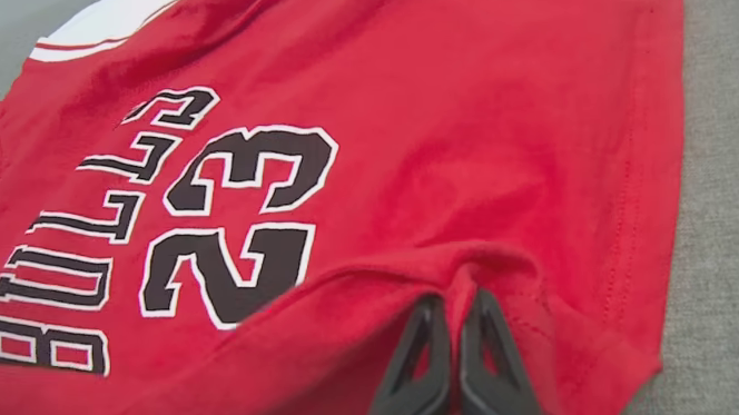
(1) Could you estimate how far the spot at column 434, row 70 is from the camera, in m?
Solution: 0.232 metres
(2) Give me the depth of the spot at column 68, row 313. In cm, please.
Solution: 24.9 centimetres
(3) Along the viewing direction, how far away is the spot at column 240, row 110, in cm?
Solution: 27.5 centimetres
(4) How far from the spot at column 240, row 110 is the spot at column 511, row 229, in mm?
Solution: 153 millimetres
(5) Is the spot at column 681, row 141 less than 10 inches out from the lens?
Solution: Yes
